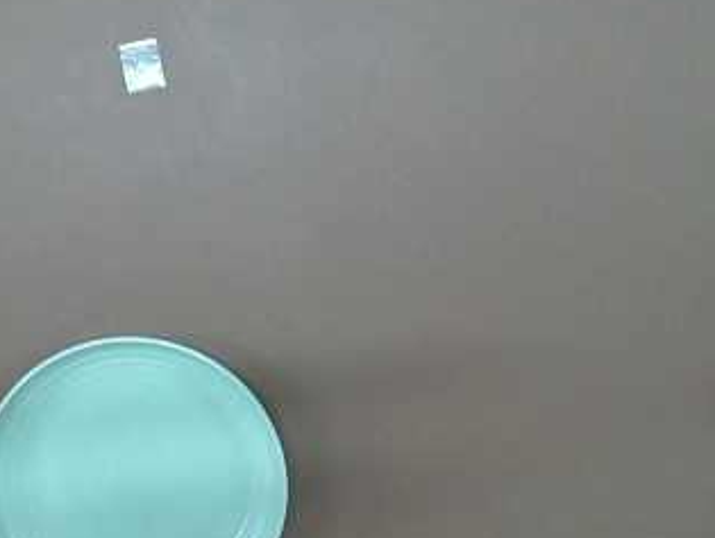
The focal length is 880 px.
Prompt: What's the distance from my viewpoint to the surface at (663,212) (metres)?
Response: about 0.596 metres

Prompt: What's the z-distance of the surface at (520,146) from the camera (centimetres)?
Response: about 57.8 centimetres

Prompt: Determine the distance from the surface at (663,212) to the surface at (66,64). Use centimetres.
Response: about 38.6 centimetres

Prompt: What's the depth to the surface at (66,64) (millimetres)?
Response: about 530 millimetres

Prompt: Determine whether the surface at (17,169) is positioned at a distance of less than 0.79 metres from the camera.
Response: yes

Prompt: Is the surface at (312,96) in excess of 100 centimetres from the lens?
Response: no

